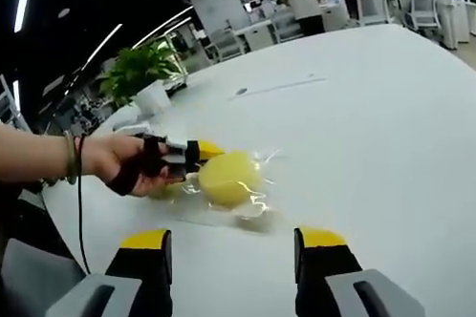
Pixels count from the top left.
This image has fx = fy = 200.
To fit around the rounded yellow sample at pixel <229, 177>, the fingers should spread 7 centimeters.
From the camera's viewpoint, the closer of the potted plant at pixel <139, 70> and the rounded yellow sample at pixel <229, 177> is the rounded yellow sample.
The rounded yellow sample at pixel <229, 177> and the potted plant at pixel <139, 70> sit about 69 centimeters from each other.
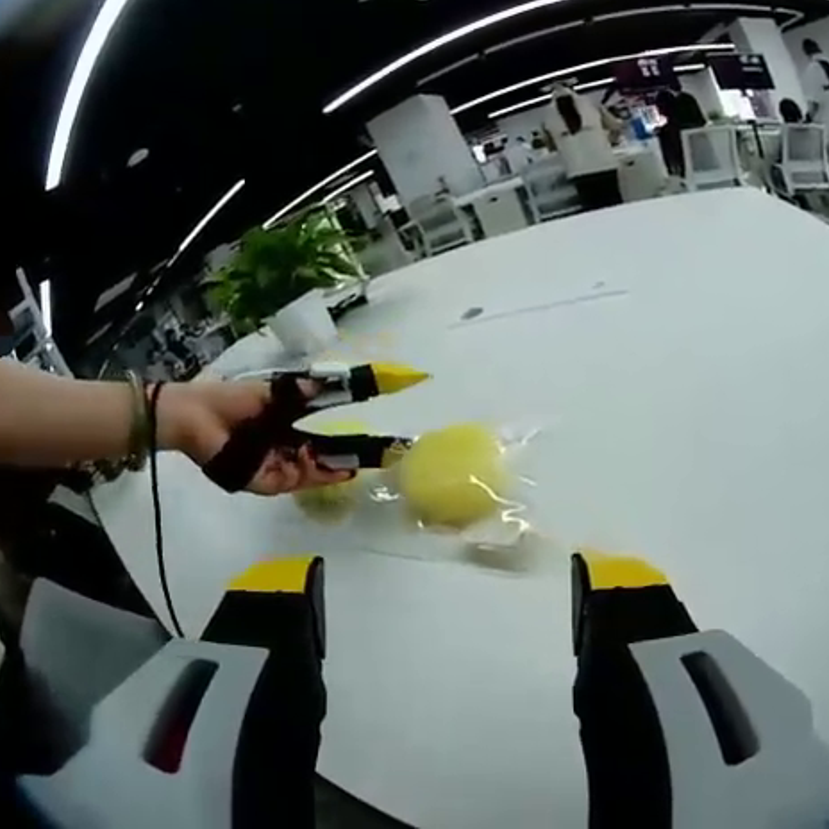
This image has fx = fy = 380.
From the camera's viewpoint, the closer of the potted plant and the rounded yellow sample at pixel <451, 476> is the rounded yellow sample.
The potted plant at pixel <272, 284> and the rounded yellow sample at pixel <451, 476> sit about 67 centimeters from each other.
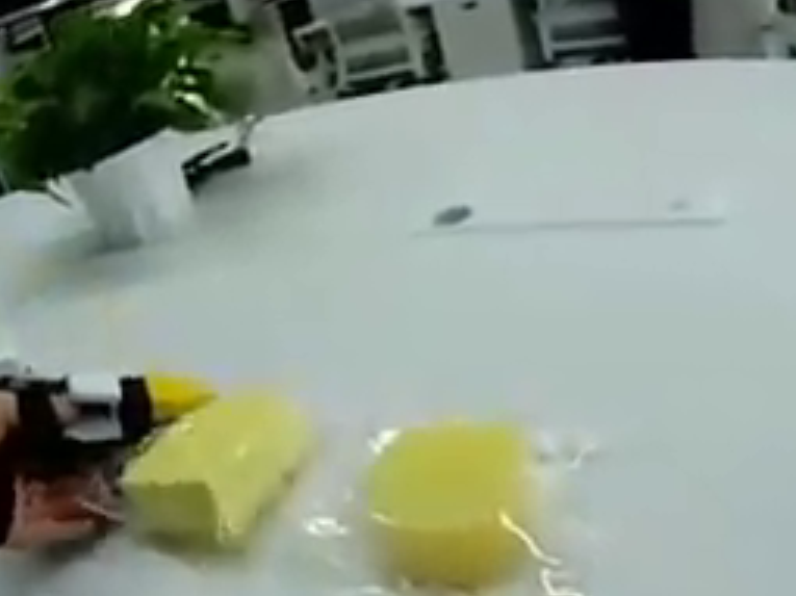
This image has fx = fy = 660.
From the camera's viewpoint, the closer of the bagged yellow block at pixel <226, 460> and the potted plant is the bagged yellow block.
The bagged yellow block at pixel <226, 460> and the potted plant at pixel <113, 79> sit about 58 centimeters from each other.
